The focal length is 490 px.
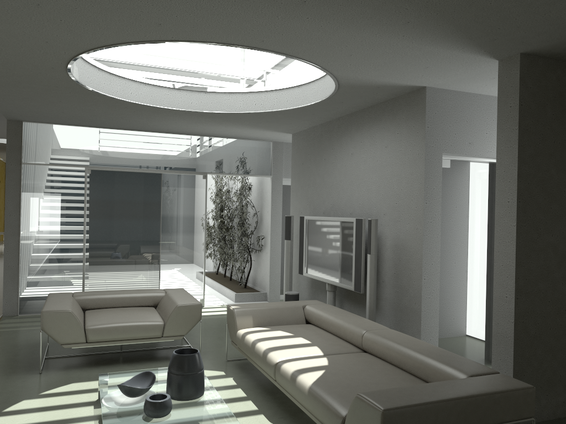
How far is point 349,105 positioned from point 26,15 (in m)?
3.27

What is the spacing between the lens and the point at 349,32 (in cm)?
321

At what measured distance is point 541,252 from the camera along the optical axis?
3.63 metres

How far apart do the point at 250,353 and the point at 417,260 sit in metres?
1.75

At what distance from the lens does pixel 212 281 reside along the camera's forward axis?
31.2ft

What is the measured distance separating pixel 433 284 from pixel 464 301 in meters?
0.59

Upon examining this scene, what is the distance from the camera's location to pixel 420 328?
14.8 ft

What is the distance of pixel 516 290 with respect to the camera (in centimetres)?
354

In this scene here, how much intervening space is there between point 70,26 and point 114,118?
11.1ft

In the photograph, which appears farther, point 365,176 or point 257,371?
point 365,176

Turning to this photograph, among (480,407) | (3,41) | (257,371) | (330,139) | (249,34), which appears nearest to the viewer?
(480,407)

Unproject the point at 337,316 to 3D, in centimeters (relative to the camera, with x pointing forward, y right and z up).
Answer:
(441, 49, -94)

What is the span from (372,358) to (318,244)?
2431 mm

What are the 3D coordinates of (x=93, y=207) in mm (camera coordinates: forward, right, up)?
(7114, -2755, 60)

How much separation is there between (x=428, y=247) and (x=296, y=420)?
77.7 inches

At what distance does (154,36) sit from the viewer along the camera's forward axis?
336 centimetres

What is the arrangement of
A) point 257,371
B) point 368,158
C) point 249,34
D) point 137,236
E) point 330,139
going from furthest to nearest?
point 137,236 > point 330,139 > point 368,158 > point 257,371 > point 249,34

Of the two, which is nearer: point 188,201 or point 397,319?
point 397,319

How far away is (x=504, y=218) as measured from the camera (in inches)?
143

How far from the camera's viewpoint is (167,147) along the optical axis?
24.7 ft

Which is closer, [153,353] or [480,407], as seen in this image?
[480,407]

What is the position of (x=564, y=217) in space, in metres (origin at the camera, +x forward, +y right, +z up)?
(3.71, 2.13, -0.04)

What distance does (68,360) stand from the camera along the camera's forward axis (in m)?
4.85
